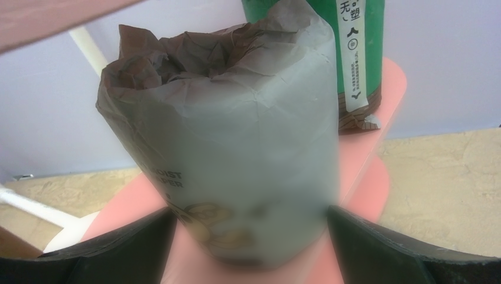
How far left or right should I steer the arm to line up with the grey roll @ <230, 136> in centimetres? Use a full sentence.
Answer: The side offset from the fingertips to the grey roll @ <230, 136> works out to 0.6 centimeters to the left.
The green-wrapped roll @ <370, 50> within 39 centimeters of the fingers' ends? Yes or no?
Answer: Yes.
